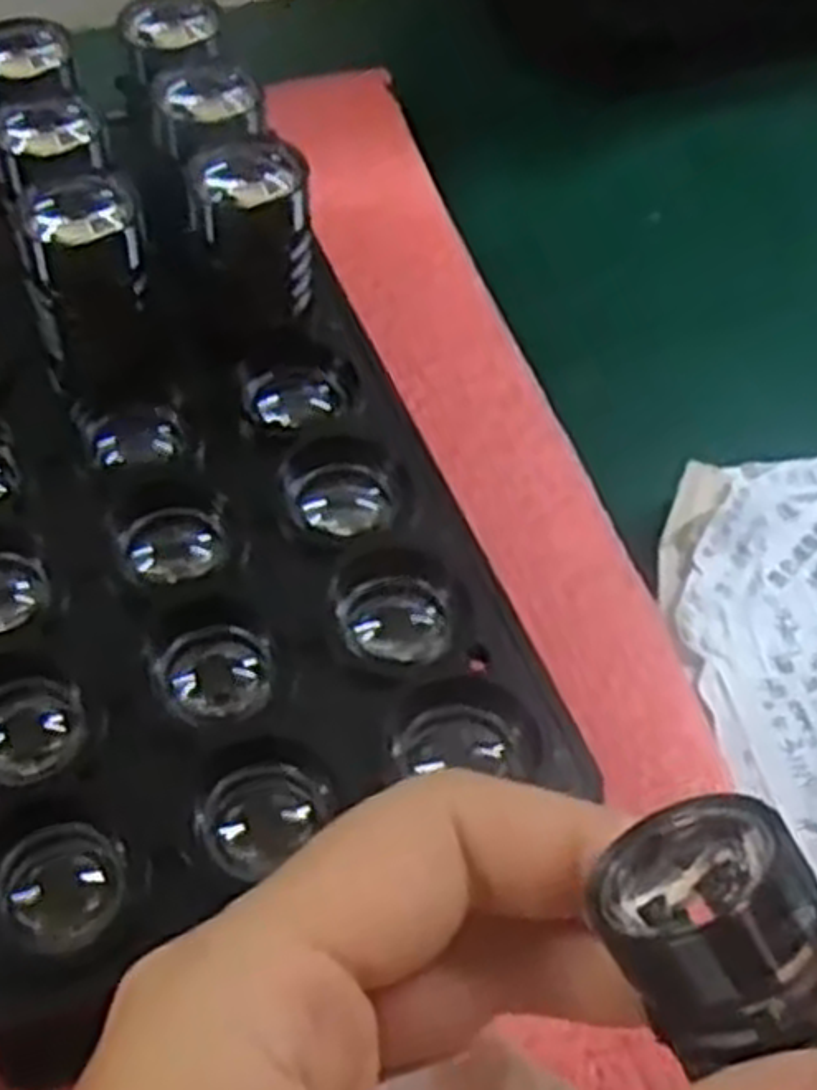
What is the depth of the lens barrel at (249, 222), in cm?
23.5
